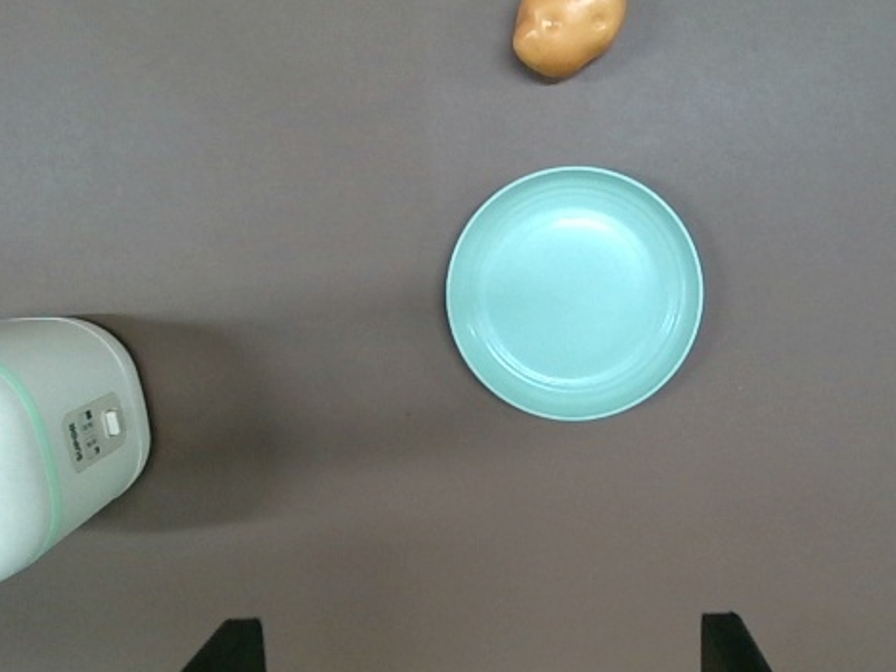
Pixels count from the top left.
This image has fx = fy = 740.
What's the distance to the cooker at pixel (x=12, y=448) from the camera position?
0.46 m
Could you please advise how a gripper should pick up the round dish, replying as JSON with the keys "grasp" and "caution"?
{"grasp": "pinch the rim from one side", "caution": "use gentle force and keep it level"}
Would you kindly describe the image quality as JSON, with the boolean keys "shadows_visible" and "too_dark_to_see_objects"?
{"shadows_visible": true, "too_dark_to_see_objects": false}
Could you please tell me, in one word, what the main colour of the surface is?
Grey
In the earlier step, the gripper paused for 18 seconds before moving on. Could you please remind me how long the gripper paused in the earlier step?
The gripper paused for 18 seconds.
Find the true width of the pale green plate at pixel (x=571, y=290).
0.20 m
